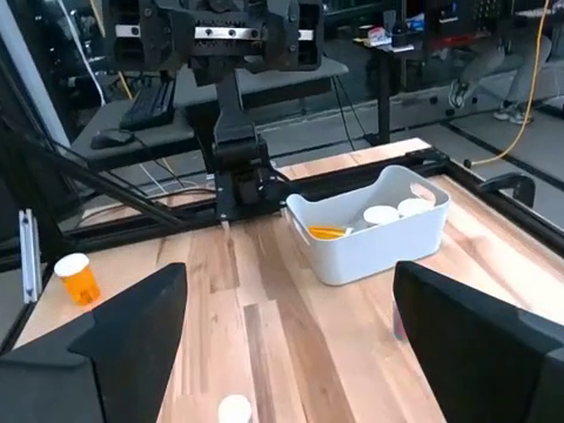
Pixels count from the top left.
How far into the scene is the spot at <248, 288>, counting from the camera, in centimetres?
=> The spot at <248, 288> sits 52.3 centimetres from the camera.
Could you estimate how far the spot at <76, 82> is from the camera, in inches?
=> The spot at <76, 82> appears at a camera distance of 128.8 inches.
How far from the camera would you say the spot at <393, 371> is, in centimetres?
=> The range from the camera to the spot at <393, 371> is 38.6 centimetres.
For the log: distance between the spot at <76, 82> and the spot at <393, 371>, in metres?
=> In the real scene, the spot at <76, 82> and the spot at <393, 371> are separated by 3.713 metres, point to point.
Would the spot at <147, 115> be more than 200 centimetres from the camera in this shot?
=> Nope
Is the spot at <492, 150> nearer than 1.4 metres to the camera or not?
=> Nope
